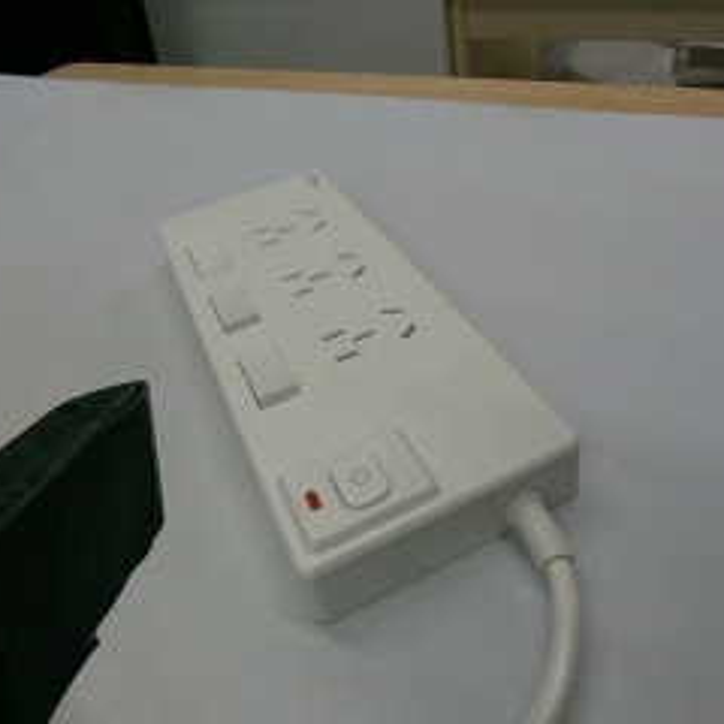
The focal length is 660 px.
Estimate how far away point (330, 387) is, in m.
0.21
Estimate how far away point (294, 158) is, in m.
0.40
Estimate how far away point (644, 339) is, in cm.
24.5
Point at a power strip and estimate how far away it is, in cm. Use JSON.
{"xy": [405, 435], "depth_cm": 19.2}
